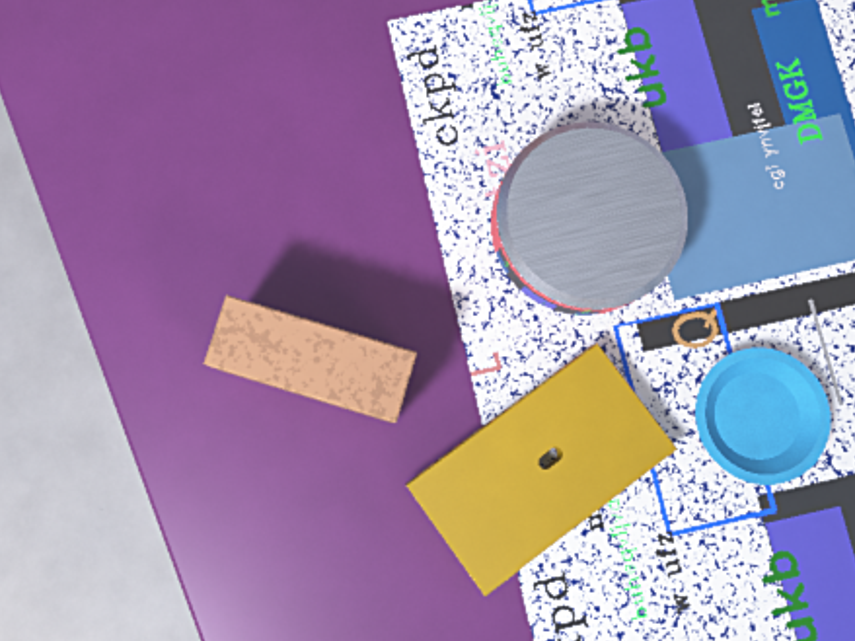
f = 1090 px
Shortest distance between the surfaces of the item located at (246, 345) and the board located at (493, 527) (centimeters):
2.5
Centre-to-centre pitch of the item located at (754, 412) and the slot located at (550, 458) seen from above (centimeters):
9.9
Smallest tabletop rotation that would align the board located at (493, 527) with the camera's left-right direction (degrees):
36
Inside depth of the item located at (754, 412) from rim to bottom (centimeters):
0.7
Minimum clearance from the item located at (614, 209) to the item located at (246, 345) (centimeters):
5.9
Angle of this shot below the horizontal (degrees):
84
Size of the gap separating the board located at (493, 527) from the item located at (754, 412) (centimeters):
1.2
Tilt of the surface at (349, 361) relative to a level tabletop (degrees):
0
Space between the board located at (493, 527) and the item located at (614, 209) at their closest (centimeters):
1.3
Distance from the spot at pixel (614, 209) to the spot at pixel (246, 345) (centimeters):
17.2
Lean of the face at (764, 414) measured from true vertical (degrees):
90
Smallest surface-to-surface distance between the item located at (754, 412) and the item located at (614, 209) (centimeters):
4.4
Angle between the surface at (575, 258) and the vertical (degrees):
90
